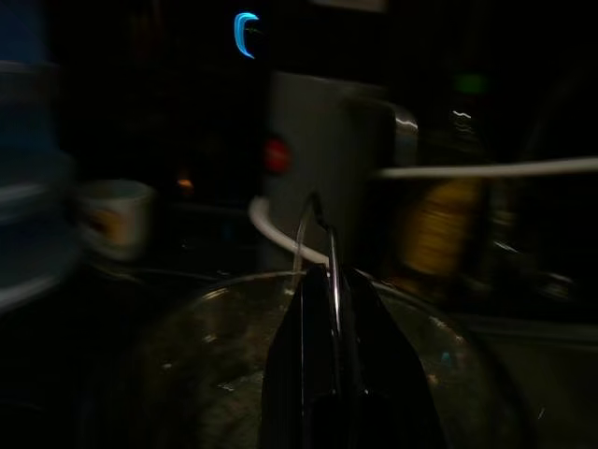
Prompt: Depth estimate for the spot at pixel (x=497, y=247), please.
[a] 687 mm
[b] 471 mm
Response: [b]

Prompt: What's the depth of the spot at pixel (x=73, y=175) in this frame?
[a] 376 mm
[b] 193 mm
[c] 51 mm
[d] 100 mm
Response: [a]

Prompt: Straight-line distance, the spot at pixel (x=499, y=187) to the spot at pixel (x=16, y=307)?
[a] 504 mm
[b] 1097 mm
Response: [a]

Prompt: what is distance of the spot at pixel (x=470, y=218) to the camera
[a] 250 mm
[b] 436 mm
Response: [b]

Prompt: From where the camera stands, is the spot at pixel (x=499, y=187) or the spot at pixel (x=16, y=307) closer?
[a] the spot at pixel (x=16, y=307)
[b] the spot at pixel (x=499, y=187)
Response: [a]

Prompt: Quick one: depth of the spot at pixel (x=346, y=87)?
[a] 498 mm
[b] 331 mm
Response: [b]

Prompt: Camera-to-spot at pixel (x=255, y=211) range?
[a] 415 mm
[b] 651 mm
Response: [a]

